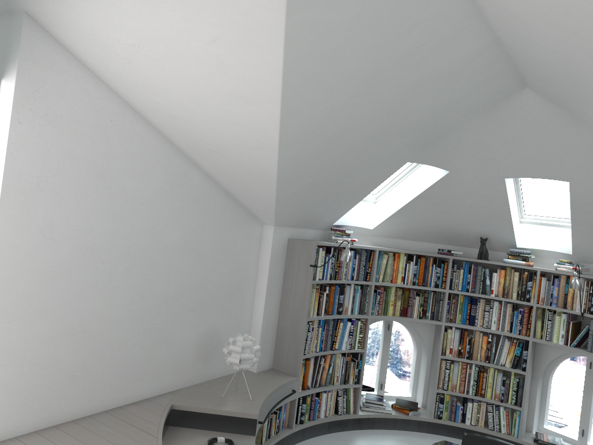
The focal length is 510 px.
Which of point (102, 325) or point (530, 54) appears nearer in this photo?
point (530, 54)

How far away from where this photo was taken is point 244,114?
328cm

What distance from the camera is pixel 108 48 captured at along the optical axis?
3119 millimetres

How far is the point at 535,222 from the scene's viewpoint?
5.86m

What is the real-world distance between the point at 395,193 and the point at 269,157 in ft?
7.82

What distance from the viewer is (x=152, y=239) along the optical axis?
401 cm

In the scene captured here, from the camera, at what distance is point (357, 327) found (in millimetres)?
5705

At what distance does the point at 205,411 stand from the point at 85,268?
1.50 meters

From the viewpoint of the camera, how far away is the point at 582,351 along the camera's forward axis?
528 cm

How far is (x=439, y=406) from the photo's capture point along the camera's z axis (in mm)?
5915

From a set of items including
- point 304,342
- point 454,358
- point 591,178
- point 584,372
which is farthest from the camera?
point 584,372

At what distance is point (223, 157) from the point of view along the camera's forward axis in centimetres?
402

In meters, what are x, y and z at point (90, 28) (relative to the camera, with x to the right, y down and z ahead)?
(-1.20, -1.04, 2.97)

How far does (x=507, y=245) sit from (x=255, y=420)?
11.8 ft

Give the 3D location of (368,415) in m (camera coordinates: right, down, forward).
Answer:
(0.81, 2.35, 5.79)

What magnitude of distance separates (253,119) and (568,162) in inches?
118

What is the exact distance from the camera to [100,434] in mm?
3410

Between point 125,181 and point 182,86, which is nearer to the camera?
point 182,86

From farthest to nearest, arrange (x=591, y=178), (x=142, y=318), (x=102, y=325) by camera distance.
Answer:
(x=591, y=178)
(x=142, y=318)
(x=102, y=325)

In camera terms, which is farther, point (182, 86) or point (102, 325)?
point (102, 325)

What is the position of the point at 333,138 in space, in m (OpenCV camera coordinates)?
(0.27, -0.50, 3.72)

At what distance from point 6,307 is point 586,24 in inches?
133

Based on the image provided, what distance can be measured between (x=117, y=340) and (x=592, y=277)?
4624 mm
